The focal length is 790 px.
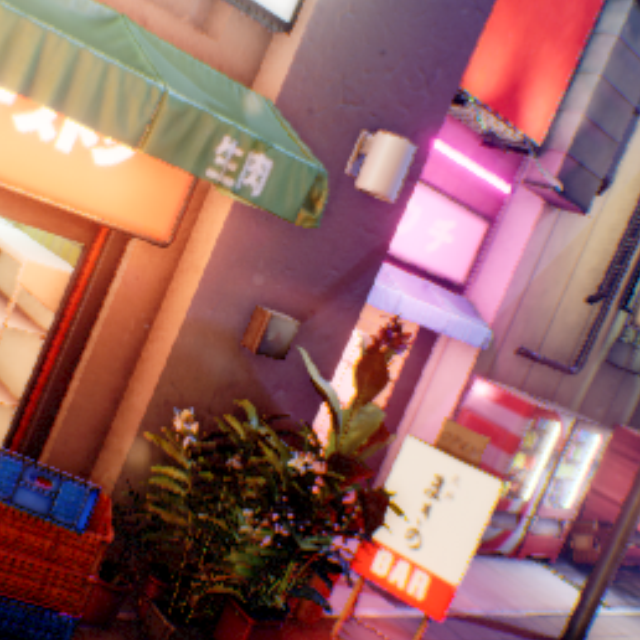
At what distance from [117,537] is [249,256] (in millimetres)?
1997

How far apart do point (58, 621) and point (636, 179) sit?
10.4m

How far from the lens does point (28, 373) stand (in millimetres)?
5354

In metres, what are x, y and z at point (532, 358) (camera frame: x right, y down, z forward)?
(2.80, 0.47, 11.53)

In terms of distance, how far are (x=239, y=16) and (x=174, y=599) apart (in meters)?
3.88

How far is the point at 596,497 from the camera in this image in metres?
14.1

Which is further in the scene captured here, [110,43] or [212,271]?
[212,271]

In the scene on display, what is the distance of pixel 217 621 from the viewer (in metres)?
5.64

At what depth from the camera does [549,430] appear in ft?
36.7

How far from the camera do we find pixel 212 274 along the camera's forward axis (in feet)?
17.0

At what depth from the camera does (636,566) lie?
568 inches

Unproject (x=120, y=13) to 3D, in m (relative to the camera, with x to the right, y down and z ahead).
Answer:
(-1.18, -1.81, 4.42)

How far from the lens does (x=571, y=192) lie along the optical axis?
1028 centimetres

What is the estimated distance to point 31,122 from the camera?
4.23 metres

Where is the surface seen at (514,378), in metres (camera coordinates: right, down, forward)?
(2.63, 0.76, 11.79)

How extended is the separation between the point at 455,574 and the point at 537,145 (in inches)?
217

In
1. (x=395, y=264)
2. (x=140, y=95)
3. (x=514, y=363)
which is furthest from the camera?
(x=514, y=363)

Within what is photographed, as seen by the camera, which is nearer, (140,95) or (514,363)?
(140,95)

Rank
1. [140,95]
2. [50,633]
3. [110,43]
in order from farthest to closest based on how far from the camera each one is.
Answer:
[50,633] > [110,43] > [140,95]

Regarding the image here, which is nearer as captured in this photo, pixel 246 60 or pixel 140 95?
pixel 140 95

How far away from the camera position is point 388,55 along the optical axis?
5577mm

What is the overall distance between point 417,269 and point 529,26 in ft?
10.4

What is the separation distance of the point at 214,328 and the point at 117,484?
1225mm
